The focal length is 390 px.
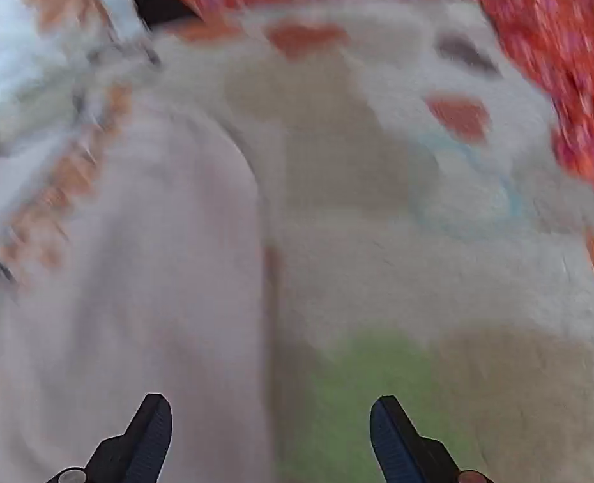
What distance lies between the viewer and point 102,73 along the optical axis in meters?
0.36

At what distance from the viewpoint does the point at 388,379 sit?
6.82 inches

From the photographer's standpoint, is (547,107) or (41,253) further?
(547,107)

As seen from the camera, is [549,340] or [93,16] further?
[93,16]

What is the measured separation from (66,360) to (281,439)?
0.12 meters

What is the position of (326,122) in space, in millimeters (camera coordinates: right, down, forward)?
(22, -90, 287)

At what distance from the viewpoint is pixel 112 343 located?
0.613 feet

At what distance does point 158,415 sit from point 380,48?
0.38m

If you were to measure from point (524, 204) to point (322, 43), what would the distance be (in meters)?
0.24

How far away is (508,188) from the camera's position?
0.25 metres

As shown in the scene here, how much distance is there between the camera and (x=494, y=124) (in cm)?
29.1

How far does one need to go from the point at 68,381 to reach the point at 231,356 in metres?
0.09

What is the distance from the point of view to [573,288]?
0.652 feet

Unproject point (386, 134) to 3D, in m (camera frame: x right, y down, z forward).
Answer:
(0.066, -0.080, 0.279)

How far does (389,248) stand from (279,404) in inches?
4.20

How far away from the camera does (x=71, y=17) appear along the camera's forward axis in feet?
1.19

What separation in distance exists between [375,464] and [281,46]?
0.36 meters

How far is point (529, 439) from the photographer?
0.15 meters

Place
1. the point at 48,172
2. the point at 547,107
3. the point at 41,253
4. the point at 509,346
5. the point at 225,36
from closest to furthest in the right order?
the point at 509,346
the point at 41,253
the point at 48,172
the point at 547,107
the point at 225,36

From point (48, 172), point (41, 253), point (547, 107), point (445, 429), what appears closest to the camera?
point (445, 429)

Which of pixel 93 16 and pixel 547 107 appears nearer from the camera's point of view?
pixel 547 107

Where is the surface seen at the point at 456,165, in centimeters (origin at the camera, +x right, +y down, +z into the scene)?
(11.3, -5.6, 26.0)

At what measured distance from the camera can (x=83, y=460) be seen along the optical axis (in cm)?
14.7
